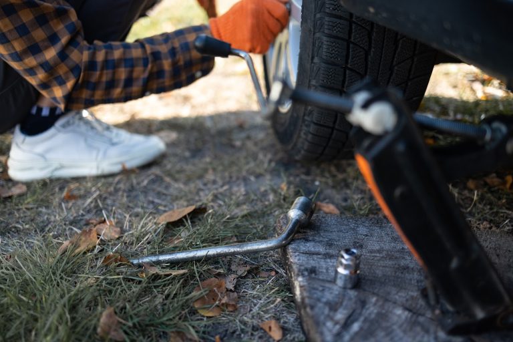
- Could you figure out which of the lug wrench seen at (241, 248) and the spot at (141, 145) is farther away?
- The spot at (141, 145)
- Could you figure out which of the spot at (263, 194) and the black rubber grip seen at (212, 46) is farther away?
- The spot at (263, 194)
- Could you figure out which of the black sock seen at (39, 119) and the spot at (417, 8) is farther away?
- The black sock seen at (39, 119)
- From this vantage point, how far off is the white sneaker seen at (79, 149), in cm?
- Approximately 134.9cm
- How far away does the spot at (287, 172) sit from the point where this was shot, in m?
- Approximately 1.371m
